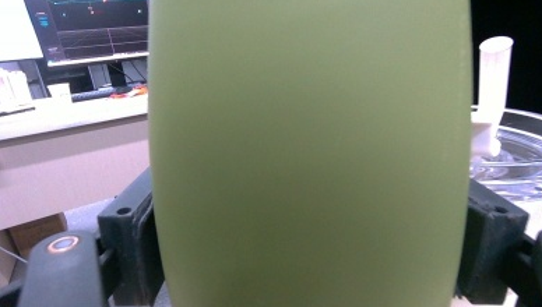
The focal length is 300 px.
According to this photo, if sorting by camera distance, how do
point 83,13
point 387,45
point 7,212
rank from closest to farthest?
point 387,45 < point 7,212 < point 83,13

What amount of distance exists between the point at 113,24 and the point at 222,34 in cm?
184.4

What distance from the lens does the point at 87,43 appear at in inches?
59.94

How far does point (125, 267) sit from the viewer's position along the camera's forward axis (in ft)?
0.232

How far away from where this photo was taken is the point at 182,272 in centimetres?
6.2

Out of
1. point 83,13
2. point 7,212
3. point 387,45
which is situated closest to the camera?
point 387,45

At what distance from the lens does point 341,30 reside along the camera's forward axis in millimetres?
45

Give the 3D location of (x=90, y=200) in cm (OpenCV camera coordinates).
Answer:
(-81.3, 21.0, 136.0)

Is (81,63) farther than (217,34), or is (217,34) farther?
(81,63)

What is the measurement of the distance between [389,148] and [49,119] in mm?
1426

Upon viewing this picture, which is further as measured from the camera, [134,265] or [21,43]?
[21,43]

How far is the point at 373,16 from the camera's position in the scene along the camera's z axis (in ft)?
0.149

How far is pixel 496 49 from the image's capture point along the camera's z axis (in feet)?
0.512

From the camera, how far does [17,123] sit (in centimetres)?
113.0

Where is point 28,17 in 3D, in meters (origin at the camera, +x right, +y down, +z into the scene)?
(-1.102, -0.620, 1.368)

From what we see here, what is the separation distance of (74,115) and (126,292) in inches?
54.03

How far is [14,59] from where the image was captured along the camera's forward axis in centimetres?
330.1

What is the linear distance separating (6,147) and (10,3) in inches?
118.57

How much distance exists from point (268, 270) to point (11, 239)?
6.450 ft

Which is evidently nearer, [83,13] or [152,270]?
[152,270]

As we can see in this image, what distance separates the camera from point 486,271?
70mm

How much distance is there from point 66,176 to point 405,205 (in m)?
1.511

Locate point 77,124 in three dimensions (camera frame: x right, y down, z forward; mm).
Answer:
(-778, -115, 1214)
